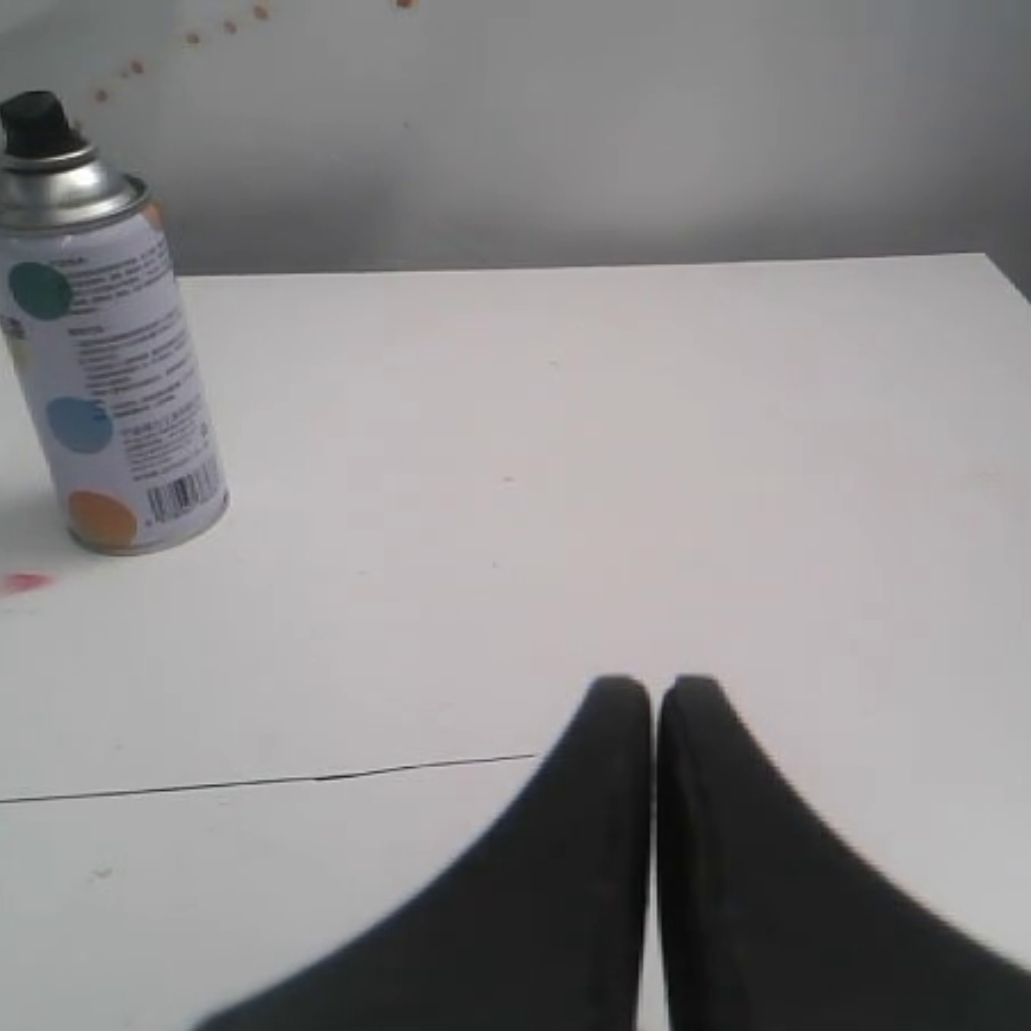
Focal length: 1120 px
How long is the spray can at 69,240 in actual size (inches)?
~6.6in.
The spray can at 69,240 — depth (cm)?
~37.5cm.
